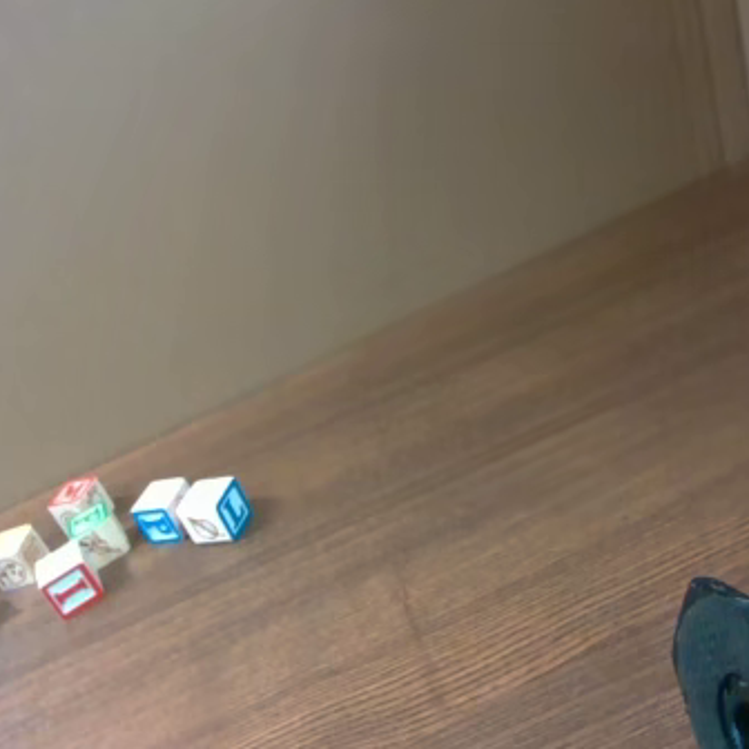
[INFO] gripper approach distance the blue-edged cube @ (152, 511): 12.3 inches
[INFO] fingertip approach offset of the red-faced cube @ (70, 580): 10.8 inches
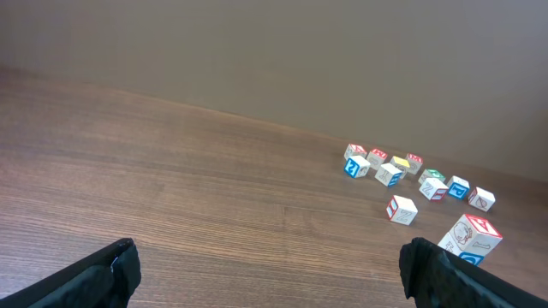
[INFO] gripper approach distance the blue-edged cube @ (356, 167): 14.6 inches
